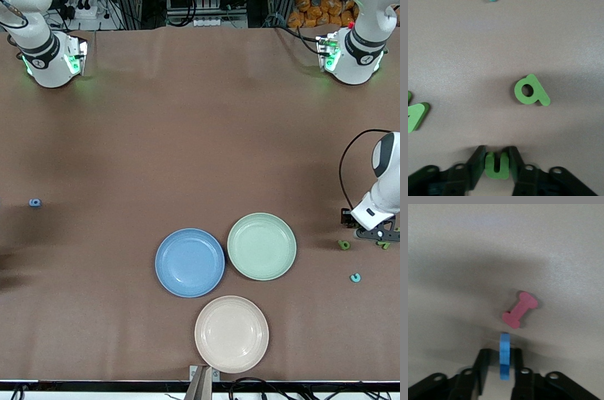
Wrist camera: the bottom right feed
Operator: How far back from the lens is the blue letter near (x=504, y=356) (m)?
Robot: about 0.133 metres
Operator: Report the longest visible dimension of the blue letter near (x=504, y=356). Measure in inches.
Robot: about 1.5 inches
